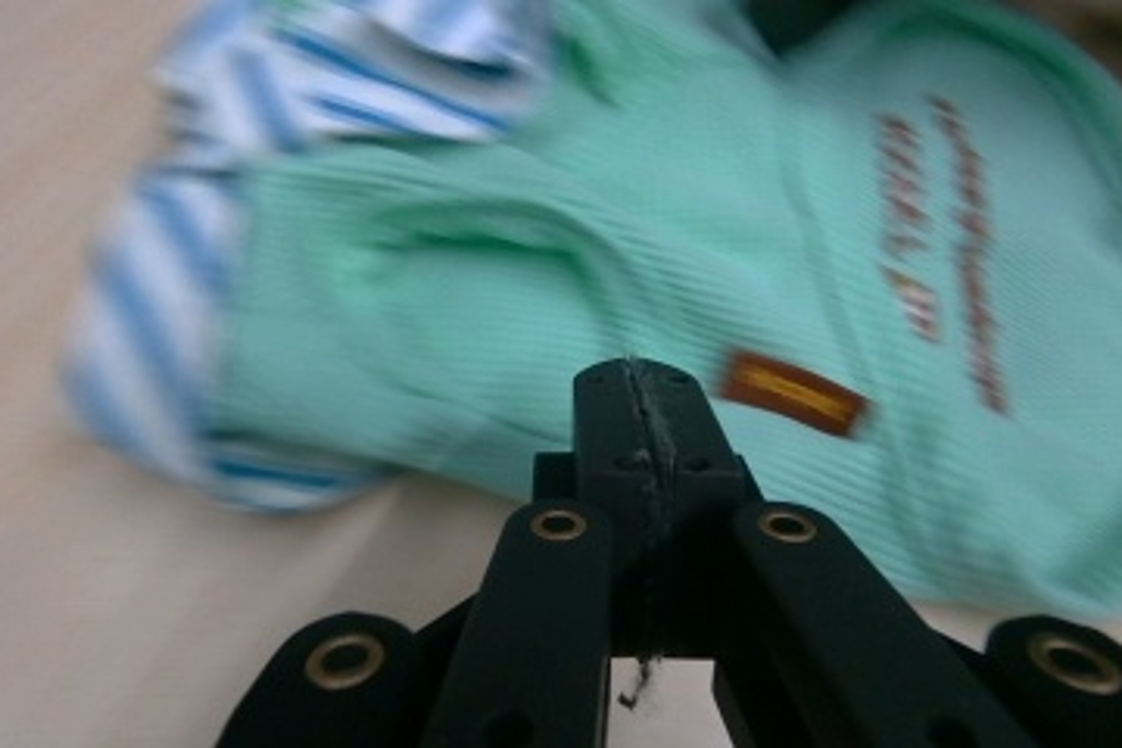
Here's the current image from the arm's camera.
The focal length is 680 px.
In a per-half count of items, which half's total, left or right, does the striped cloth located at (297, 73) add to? Left
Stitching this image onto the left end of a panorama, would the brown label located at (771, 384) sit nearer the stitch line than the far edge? Yes
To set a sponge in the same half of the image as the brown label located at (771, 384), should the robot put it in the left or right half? Right
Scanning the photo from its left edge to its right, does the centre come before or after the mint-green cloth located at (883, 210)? Before
